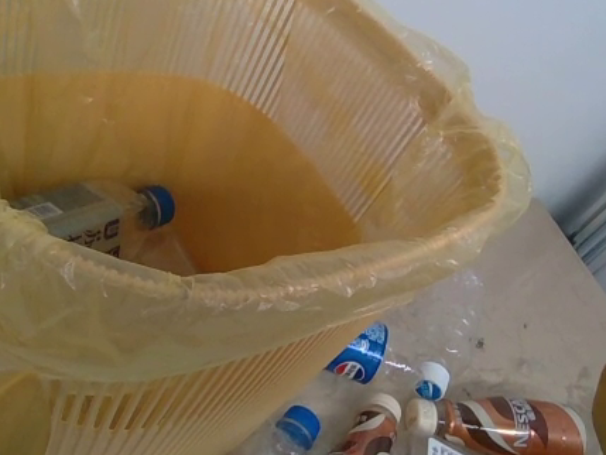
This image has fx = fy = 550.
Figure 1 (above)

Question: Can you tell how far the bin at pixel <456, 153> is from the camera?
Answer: It's about 11.0 inches away.

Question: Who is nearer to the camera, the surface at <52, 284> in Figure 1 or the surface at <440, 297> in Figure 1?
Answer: Looks like the surface at <52, 284> in Figure 1.

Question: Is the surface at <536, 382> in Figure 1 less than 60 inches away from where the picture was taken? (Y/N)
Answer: Y

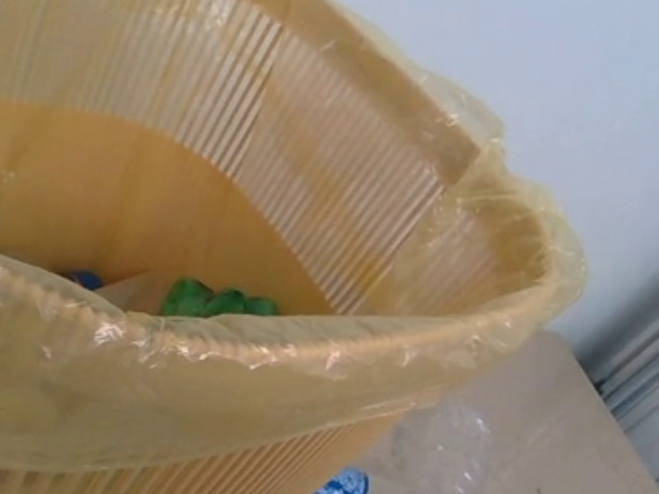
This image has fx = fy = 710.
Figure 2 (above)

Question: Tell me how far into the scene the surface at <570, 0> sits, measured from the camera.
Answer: Maybe 25.1 inches.

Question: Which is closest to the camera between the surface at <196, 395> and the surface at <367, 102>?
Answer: The surface at <196, 395> is closest.

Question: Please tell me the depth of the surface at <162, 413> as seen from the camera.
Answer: Looks like 5.1 inches.

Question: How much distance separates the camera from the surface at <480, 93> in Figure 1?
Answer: Looks like 28.7 inches.

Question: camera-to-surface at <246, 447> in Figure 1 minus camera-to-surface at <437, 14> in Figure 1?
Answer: Roughly -8.4 inches.

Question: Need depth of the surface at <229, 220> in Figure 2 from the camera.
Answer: Depth: 15.4 inches.

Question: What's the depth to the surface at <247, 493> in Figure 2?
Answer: That's 8.5 inches.

